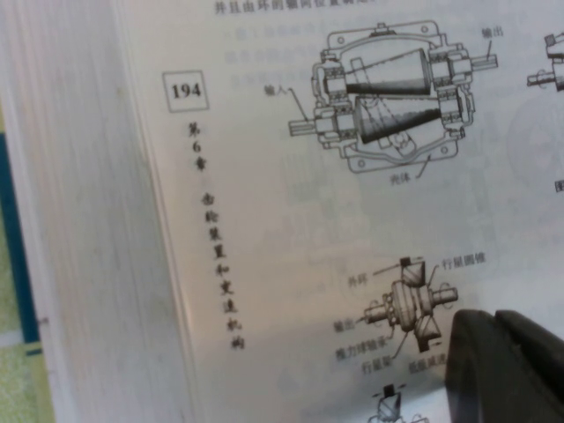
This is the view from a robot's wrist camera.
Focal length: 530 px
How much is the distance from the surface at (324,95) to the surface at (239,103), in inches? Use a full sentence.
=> The distance separating the surface at (324,95) and the surface at (239,103) is roughly 0.8in.
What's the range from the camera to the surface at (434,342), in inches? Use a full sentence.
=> In this image, the depth of the surface at (434,342) is roughly 4.9in.
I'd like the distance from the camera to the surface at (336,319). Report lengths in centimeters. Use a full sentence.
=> Relative to the camera, the surface at (336,319) sits at a depth of 11.9cm.
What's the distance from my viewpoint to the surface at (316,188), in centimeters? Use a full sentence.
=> The distance between the lens and the surface at (316,188) is 12.0cm.
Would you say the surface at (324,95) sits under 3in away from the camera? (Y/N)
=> N.
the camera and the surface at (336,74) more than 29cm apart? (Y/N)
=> N.
